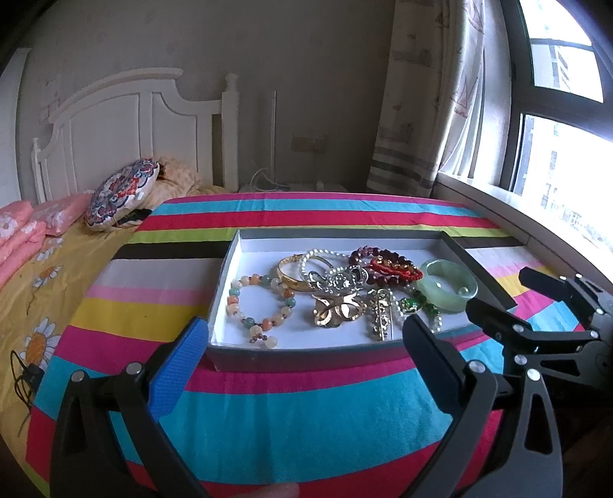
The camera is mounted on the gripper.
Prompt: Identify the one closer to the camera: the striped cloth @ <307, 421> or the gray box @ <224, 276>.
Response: striped cloth

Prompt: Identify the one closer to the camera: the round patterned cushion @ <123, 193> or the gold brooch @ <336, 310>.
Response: gold brooch

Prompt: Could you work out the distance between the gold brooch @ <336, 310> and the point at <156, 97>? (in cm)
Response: 122.2

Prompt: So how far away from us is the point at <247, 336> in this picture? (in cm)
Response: 17.7

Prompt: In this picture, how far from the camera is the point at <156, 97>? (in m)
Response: 0.779

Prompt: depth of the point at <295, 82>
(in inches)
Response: 35.3

